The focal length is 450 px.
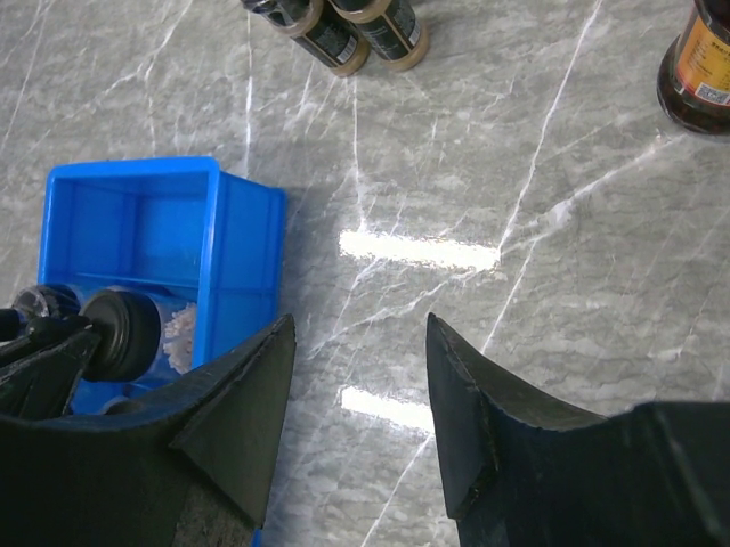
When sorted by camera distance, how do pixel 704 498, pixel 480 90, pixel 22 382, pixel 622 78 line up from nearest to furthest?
1. pixel 704 498
2. pixel 22 382
3. pixel 622 78
4. pixel 480 90

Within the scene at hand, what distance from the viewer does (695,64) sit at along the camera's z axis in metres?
0.20

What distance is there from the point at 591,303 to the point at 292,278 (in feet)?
0.73

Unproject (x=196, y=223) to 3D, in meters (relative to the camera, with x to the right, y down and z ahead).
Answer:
(-0.163, -0.044, 0.415)

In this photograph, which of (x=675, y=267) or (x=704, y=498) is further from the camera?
(x=675, y=267)

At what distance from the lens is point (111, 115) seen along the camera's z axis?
48.4 centimetres

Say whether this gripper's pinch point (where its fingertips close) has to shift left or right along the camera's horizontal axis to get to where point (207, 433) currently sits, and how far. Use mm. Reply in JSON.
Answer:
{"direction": "left", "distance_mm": 22}

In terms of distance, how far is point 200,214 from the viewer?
41.3cm

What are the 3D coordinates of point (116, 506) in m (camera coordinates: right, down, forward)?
(-0.032, 0.029, 0.055)

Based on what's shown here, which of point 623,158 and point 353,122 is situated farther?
point 353,122

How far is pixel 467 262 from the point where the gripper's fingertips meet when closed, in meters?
0.18

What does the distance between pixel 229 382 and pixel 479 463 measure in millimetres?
50

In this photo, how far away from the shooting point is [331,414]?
0.35m

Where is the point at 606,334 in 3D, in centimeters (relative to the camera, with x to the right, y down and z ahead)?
(14.2, 3.9, 27.2)

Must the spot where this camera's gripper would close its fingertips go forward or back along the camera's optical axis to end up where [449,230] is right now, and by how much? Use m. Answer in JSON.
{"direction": "forward", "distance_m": 0.168}

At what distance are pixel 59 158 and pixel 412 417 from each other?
1.649ft

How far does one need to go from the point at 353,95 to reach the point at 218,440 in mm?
325

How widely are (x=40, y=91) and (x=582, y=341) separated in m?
0.66

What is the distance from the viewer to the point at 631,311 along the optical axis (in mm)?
267

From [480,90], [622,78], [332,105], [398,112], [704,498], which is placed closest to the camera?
[704,498]

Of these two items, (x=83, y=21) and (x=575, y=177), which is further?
(x=83, y=21)

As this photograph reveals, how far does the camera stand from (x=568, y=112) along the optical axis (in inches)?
11.31

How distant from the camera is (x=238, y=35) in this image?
0.41 metres

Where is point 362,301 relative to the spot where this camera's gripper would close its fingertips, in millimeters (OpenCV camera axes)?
(-3, 5, 195)

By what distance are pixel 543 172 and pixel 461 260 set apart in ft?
0.26

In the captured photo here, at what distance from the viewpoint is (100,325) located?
29.0 centimetres

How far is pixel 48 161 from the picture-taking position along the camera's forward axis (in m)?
0.53
